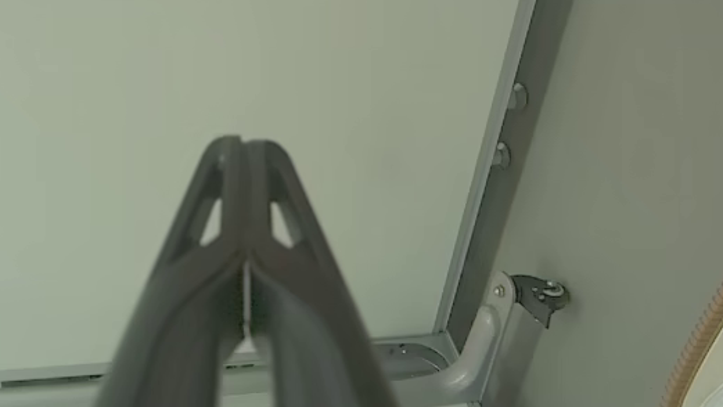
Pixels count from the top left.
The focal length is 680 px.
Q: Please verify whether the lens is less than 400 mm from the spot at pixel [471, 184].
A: no
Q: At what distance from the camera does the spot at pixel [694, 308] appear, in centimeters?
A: approx. 70.7 cm
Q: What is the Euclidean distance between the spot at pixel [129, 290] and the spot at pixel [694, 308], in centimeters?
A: approx. 62.5 cm
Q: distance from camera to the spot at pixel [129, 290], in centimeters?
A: approx. 88.1 cm
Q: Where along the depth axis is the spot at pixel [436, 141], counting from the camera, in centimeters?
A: approx. 87.1 cm
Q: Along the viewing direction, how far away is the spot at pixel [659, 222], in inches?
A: approx. 28.9 in
